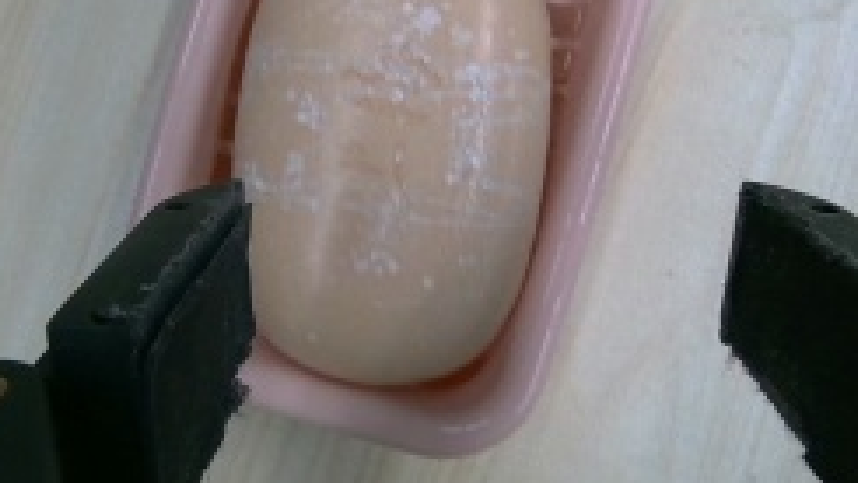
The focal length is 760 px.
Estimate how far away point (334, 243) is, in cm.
13.2
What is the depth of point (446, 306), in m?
0.135
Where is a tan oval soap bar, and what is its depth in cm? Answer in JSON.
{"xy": [390, 148], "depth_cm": 13.2}
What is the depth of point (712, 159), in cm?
17.5
